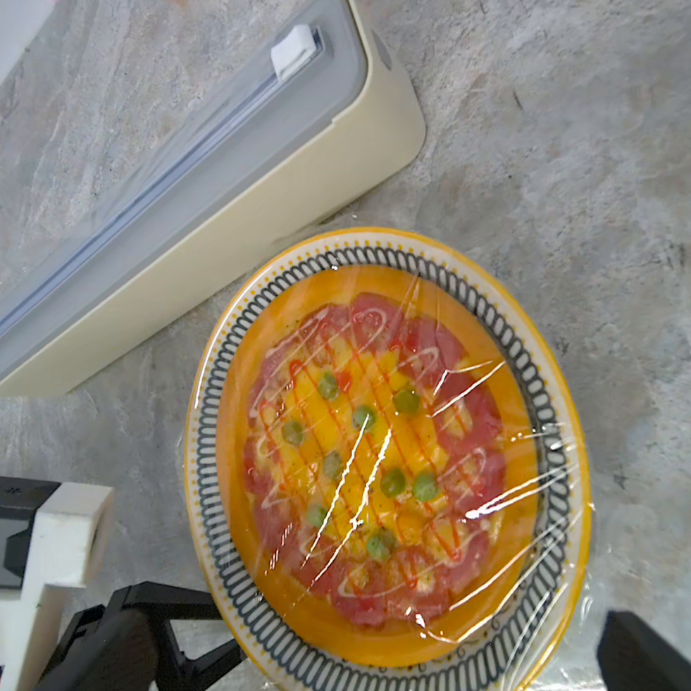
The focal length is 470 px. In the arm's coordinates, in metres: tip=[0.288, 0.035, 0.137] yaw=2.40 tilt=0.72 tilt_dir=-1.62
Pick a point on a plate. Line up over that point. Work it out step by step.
Plate: at (416, 679)
Where the gripper would land: (513, 527)
Gap right in the picture ≈ -0.038 m
Gap up in the picture ≈ -0.061 m
Picture right, in the arm's axes = (cos(yaw), sin(yaw)) = (cos(2.40), sin(2.40)) = (-0.737, 0.675)
Picture up, in the arm's axes = (-sin(yaw), cos(yaw)) = (-0.675, -0.737)
Move = gap right × picture right + gap up × picture up = -0.038 × (-0.737, 0.675) + (-0.061) × (-0.675, -0.737) = (0.069, 0.019) m
Goal = tip + move = (0.288, 0.035) + (0.069, 0.019) = (0.357, 0.054) m
Length of the move = √(0.069² + 0.019²) = 0.072 m
Lined up already (within 0.02 m)? 0.072 ≥ 0.02, so no
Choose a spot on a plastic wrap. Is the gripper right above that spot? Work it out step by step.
Plastic wrap: at (388, 459)
Where the gripper would land: (513, 527)
Gap right in the picture ≈ -0.054 m
Gap up in the picture ≈ 0.021 m
Picture right, in the arm's axes = (cos(yaw), sin(yaw)) = (cos(2.40), sin(2.40)) = (-0.737, 0.675)
Picture up, in the arm's axes = (-sin(yaw), cos(yaw)) = (-0.675, -0.737)
Move = gap right × picture right + gap up × picture up = -0.054 × (-0.737, 0.675) + 0.021 × (-0.675, -0.737) = (0.026, -0.052) m
Goal = tip + move = (0.288, 0.035) + (0.026, -0.052) = (0.314, -0.017) m
Length of the move = √(0.026² + (-0.052)²) = 0.058 m
Lined up (within 0.02 m)? 0.058 ≥ 0.02, so no
